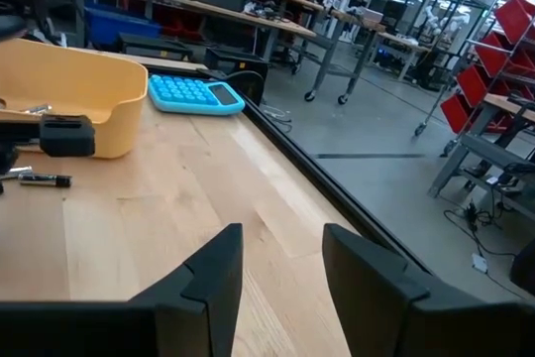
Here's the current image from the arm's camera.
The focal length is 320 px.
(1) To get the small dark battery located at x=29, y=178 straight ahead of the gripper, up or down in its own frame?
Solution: down
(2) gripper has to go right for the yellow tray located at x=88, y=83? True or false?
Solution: false
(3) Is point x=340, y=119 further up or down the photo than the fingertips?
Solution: up
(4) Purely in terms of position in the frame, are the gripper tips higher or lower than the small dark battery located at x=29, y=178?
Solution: lower
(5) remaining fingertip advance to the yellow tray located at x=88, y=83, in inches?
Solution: about 14.2 inches
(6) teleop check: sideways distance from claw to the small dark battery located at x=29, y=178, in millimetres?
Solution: left: 225 millimetres
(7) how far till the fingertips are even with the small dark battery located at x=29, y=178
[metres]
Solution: about 0.188 metres
